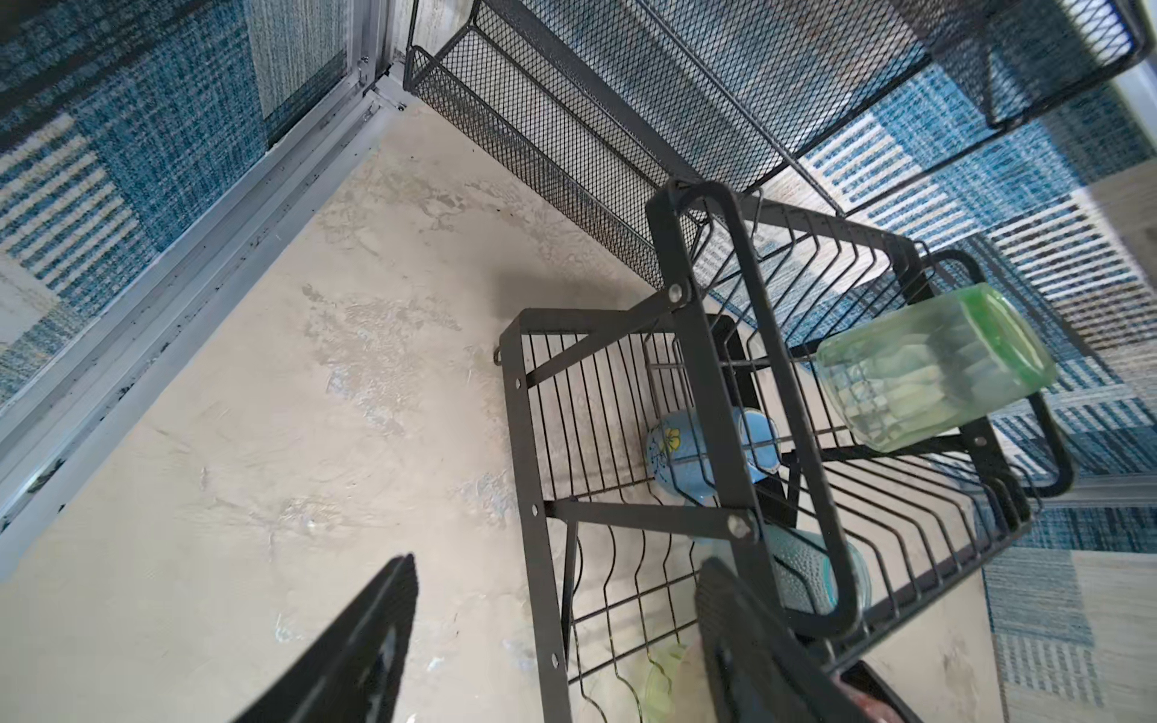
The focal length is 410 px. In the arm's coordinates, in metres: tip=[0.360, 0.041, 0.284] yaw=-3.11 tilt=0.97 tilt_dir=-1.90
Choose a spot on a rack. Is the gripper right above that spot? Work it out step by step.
Rack: pixel (564, 355)
Going straight down, the gripper lands at: (402, 552)
Gap right in the picture ~ 0.073 m
Gap up in the picture ~ 0.118 m
Picture right, in the arm's axes = (cos(yaw), sin(yaw)) = (cos(-3.11), sin(-3.11)) = (-1.000, -0.032)
Picture up, in the arm's axes = (-sin(yaw), cos(yaw)) = (0.032, -1.000)
Move = gap right * picture right + gap up * picture up = 0.073 * (-1.000, -0.032) + 0.118 * (0.032, -1.000) = (-0.069, -0.120) m
Goal = tip + move = (0.360, 0.041) + (-0.069, -0.120) = (0.291, -0.079) m
Length of the move = sqrt((-0.069)**2 + (-0.120)**2) = 0.138 m
Lined up (within 0.02 m)? 0.138 >= 0.02, so no
